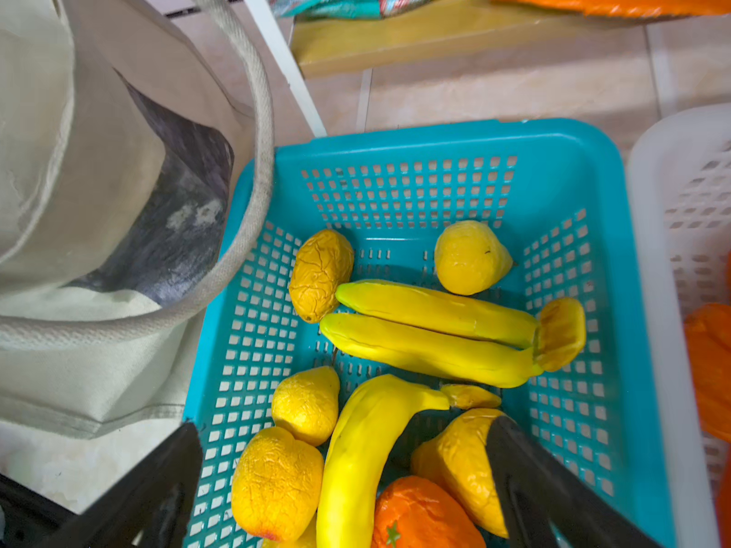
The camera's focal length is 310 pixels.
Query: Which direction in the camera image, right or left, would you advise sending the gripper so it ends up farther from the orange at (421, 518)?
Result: left
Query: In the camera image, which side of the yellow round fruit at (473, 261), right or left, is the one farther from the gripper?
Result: right
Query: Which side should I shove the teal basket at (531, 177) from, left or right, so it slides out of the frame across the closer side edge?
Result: left
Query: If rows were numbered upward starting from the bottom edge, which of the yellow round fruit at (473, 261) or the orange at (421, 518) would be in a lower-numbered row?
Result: the orange
